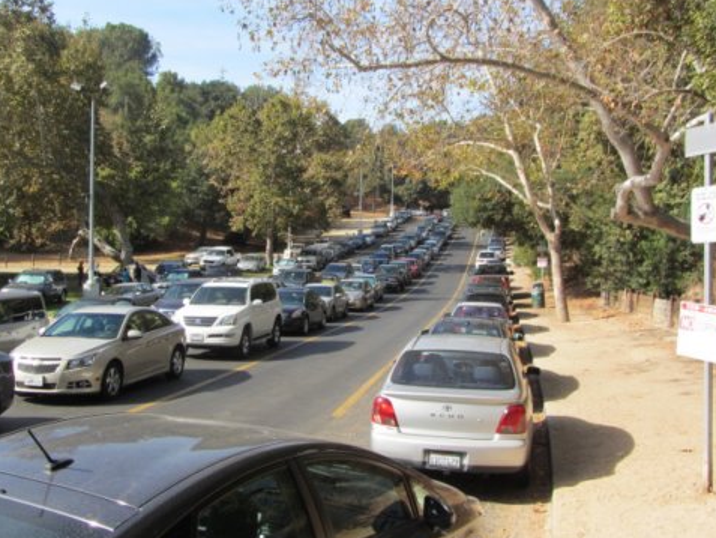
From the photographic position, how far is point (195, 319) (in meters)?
17.9

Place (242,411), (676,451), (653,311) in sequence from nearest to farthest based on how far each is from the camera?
1. (676,451)
2. (242,411)
3. (653,311)

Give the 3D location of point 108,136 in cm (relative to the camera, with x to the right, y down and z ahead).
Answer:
(-1323, -705, 4108)

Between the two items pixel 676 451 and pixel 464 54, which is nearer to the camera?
pixel 676 451

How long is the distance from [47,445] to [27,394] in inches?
375

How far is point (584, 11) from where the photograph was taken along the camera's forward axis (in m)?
15.5

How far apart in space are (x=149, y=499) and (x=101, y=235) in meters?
53.5

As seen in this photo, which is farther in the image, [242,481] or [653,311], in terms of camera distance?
[653,311]

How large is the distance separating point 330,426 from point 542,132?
1961 centimetres

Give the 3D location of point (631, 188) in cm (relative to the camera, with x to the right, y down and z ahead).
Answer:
(416, -122, 1218)

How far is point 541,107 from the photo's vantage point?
23788mm

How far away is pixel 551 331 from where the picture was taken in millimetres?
25926

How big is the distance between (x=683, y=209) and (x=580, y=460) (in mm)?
14148

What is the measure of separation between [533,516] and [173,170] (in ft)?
128

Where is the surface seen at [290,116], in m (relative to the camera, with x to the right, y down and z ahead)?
(-5.61, -12.59, 64.77)

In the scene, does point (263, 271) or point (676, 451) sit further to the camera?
point (263, 271)

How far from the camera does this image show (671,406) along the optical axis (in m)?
11.6

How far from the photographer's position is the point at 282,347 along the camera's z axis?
2032 centimetres

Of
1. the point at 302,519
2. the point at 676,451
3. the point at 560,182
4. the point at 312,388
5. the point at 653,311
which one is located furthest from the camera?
the point at 560,182

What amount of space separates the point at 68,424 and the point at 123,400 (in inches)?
357

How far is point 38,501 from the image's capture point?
2.66 meters

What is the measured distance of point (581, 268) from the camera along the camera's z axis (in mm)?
40568

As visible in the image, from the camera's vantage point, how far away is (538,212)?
28.2 meters
